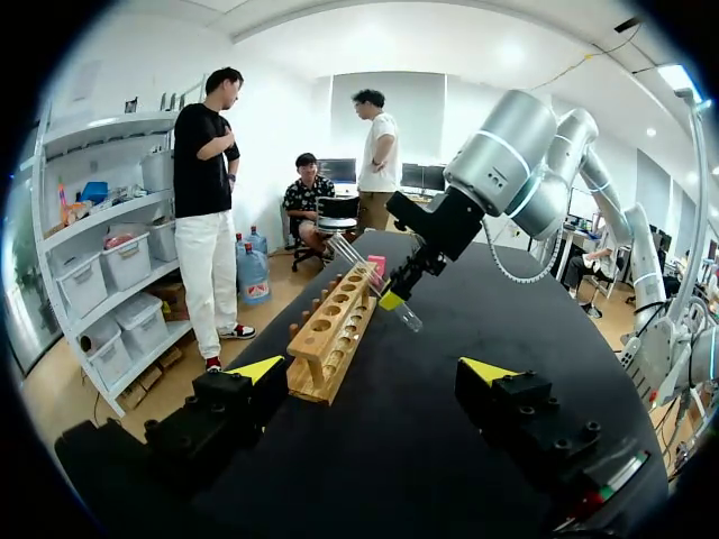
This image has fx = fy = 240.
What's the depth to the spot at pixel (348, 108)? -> 2.42 metres
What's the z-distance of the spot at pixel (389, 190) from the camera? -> 1.63 metres
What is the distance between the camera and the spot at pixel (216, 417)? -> 0.05 metres
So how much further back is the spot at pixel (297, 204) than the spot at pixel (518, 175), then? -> 1.97 metres
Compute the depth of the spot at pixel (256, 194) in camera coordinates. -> 2.20 metres
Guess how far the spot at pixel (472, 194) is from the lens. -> 0.26 metres
